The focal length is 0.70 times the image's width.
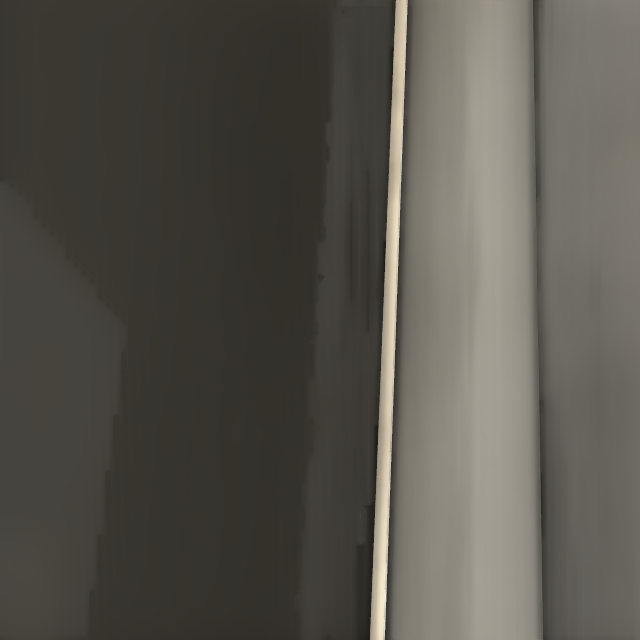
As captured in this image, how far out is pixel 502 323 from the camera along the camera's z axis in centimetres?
34.4

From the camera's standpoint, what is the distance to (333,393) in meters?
0.22

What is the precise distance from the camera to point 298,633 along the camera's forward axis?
17.2cm

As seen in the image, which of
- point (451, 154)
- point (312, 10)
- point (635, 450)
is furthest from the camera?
point (451, 154)

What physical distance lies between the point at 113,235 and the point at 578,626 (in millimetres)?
268

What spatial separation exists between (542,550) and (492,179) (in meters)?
0.28

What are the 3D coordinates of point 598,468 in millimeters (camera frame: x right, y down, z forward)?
(118, 63, 191)

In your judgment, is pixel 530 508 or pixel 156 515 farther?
pixel 530 508

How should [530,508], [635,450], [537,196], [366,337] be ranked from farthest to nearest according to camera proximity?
[537,196], [530,508], [366,337], [635,450]

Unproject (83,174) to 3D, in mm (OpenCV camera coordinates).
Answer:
(-37, -23, 70)

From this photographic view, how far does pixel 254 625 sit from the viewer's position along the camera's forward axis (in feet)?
0.44

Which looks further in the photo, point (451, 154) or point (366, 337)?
point (451, 154)

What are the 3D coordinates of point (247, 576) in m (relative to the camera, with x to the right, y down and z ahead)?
(-0.021, 0.073, 0.128)

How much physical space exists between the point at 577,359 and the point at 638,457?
0.276 ft

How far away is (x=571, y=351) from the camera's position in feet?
0.78

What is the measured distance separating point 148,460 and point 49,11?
74mm

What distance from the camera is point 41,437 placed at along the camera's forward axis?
6.4 cm

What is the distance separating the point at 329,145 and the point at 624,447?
0.17 m

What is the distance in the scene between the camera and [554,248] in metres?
0.28

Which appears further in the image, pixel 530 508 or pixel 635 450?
pixel 530 508

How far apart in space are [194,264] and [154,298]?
0.63 inches

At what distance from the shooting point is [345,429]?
0.24m

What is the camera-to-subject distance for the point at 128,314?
0.264ft
